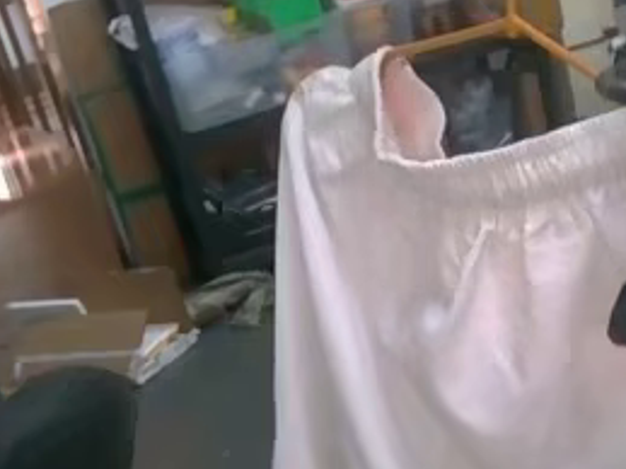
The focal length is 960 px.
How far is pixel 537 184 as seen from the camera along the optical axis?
1.217 ft

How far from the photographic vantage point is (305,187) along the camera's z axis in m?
0.455

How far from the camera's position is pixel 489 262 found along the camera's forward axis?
0.396 metres

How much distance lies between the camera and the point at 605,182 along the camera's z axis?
352 millimetres

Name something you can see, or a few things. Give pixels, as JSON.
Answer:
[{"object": "wire hanger", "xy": [506, 22]}]

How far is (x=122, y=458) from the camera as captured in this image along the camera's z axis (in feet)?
0.312

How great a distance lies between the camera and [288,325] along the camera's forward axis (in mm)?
479

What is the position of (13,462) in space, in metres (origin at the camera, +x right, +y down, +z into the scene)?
(-0.023, 0.018, 0.075)

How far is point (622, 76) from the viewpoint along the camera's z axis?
304mm

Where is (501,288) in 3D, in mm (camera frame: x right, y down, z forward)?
(79, 23, 396)

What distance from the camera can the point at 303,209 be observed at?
0.455 meters
